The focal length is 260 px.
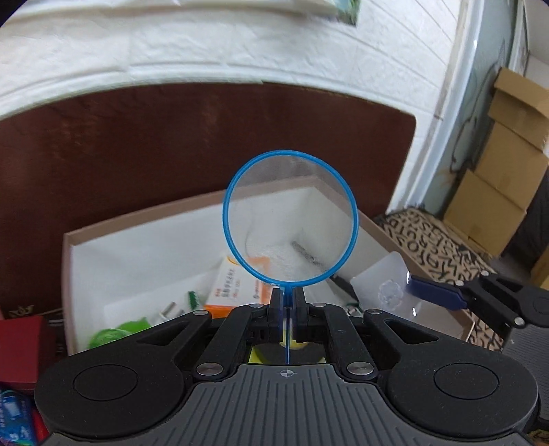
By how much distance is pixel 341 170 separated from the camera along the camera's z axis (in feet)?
1.22

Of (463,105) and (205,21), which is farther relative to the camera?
(463,105)

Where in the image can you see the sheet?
[381,278]

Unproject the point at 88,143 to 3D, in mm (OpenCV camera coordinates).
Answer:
(-162, -75, 156)

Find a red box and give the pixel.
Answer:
(24, 347)

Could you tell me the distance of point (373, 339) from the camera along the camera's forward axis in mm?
81

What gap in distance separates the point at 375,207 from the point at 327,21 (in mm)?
372

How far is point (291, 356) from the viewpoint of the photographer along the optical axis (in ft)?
0.73

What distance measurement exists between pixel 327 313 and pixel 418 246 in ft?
1.48

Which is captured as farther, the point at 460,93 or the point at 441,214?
the point at 441,214

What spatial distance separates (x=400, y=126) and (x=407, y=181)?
0.32 meters

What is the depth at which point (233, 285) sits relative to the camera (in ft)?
0.85

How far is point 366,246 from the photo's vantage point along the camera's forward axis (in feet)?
0.94

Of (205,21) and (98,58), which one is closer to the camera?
(98,58)

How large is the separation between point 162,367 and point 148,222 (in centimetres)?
20.0

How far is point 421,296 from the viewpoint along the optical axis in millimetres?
177

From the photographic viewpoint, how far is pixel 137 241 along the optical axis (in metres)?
0.23

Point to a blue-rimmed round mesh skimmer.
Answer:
(290, 215)

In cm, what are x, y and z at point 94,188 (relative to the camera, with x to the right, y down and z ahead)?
(-17.0, -4.0, 18.0)

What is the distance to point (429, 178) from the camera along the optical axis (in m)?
0.69

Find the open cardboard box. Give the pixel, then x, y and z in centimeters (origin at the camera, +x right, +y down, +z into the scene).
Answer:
[69, 260], at (-18.3, 2.3, 15.9)
